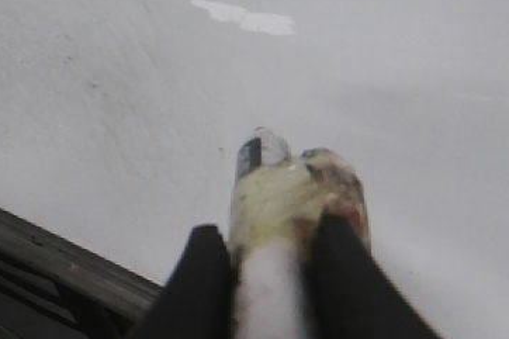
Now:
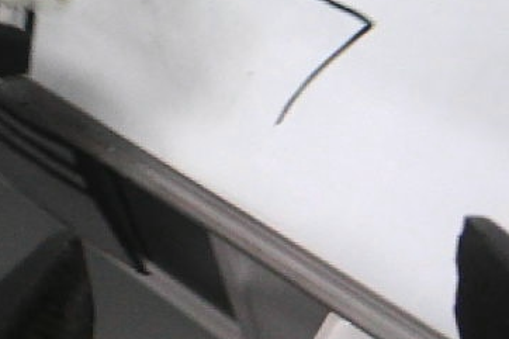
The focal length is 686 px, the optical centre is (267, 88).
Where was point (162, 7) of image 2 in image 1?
[112, 90]
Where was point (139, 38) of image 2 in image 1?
[92, 130]
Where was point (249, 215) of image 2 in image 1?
hidden
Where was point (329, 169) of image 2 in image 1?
hidden
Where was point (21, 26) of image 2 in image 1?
moved
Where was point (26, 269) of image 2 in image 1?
on the gripper
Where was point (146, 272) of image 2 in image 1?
out of view
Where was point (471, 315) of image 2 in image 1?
on the gripper
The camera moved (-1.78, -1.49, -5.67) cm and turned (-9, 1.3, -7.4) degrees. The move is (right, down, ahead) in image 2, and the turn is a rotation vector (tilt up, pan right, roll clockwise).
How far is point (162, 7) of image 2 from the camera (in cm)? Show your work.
Match in image 1: (112, 90)
Lens distortion: small
With the camera's turn undone = (112, 90) rotated by (9, -1.3, 7.4) degrees = (101, -40)
Parallax in x = 101 - 162 = -61 px
Pixels from centre = 101 - 267 = -166 px
Depth = (focal length × move right - pixels from centre × move ahead) / parallax = (686 × (-1.78) - (-166) × (-5.67)) / (-61) = (-1221.08 - 941.22) / (-61) = -2162.3 / (-61) = 35.4 cm
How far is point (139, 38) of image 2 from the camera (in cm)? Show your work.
Match in image 1: (92, 130)
Lens distortion: small
With the camera's turn undone = (92, 130) rotated by (9, -1.3, 7.4) degrees = (77, -2)
Parallax in x = 77 - 139 = -62 px
Pixels from centre = 77 - 267 = -190 px
Depth = (focal length × move right - pixels from centre × move ahead) / parallax = (686 × (-1.78) - (-190) × (-5.67)) / (-62) = (-1221.08 - 1077.3) / (-62) = -2298.38 / (-62) = 37.1 cm
